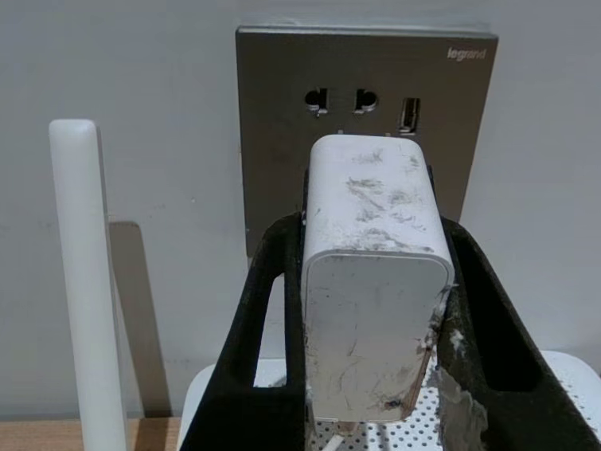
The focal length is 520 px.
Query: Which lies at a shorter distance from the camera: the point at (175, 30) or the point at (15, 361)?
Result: The point at (175, 30)
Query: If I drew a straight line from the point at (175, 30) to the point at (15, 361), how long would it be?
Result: Around 167 mm
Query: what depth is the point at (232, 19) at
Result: Around 173 mm
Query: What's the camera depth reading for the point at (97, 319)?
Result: Around 159 mm
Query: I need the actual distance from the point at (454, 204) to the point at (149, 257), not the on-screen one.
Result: Around 125 mm
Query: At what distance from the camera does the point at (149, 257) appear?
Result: Around 215 mm
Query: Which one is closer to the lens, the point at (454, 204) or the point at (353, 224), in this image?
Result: The point at (353, 224)
